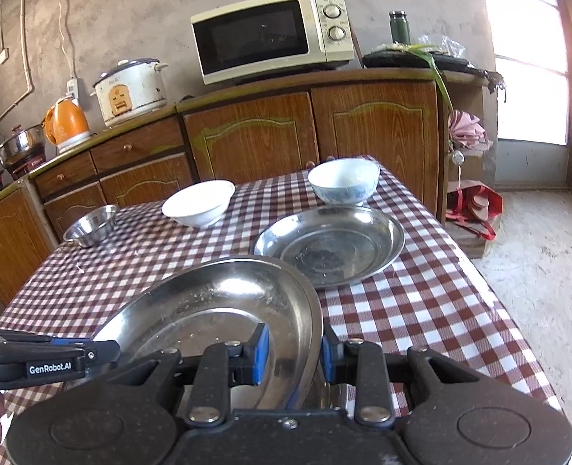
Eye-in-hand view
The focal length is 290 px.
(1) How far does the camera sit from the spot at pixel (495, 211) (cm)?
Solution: 98 cm
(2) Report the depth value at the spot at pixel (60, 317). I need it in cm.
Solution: 38 cm
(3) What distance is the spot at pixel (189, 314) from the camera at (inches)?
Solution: 8 in
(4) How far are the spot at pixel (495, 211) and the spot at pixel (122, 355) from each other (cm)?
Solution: 130 cm
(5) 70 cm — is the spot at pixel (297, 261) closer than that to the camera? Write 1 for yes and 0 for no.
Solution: 1
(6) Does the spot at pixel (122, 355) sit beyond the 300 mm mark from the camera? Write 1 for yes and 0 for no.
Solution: 0
